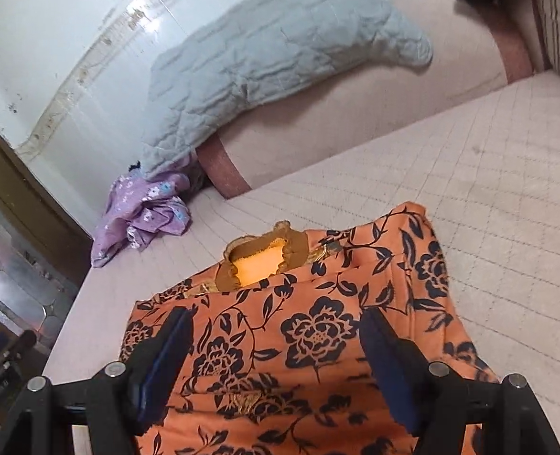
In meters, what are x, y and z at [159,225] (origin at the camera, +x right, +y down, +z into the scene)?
(-0.271, -0.004, 0.623)

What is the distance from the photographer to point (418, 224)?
0.939 feet

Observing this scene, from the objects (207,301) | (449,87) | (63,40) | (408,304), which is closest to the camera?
(408,304)

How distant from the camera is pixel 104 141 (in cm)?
95.3

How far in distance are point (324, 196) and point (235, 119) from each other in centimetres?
25.6

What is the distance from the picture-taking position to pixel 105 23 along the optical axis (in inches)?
25.65

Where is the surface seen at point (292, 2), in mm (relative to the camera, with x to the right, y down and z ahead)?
(28, -451, 462)

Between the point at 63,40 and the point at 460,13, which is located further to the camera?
the point at 63,40

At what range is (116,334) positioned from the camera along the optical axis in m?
0.474

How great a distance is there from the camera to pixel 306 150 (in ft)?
1.913

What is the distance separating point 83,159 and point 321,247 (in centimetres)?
113.6

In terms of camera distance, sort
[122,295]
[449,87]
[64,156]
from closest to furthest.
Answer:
[449,87] < [122,295] < [64,156]

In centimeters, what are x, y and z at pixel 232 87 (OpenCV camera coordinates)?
(-8.5, -25.5, 48.7)

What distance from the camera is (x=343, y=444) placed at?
0.569ft

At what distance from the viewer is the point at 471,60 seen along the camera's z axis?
41.2 centimetres

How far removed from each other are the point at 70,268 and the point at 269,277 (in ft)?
3.749

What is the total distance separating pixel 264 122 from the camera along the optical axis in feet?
1.838

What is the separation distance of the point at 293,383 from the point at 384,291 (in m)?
0.119

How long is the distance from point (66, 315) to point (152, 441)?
40.44 inches

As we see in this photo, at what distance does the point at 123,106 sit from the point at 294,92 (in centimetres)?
70.6

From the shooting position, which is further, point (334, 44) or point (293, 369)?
point (334, 44)

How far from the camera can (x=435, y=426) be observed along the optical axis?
0.050m

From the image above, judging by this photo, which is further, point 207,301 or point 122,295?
point 122,295
